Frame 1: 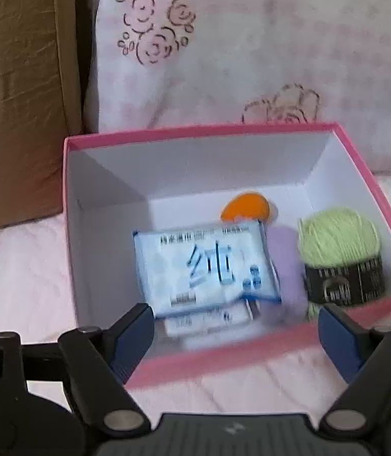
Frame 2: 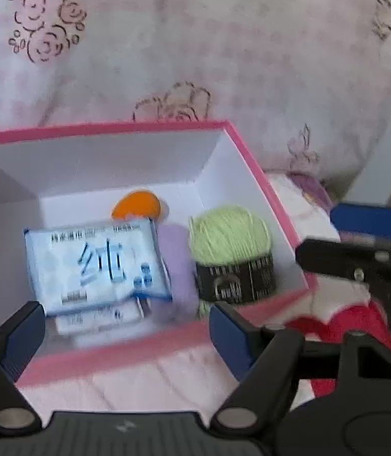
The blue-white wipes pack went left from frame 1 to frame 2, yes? Yes
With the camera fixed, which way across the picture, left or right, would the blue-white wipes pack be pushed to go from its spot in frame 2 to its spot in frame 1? Right
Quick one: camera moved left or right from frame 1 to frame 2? Right
